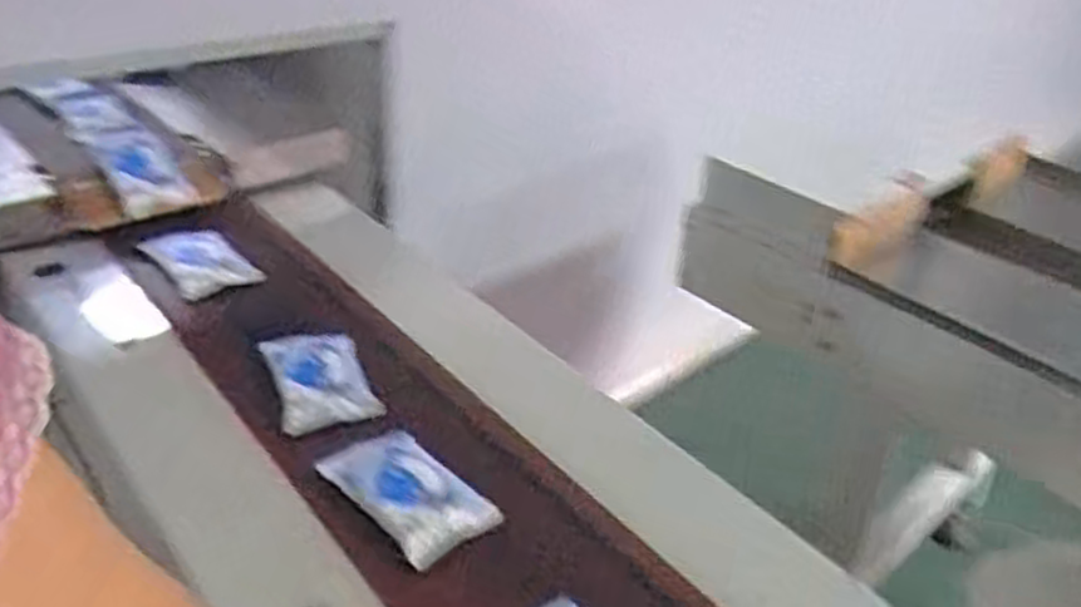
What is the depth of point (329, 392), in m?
0.886
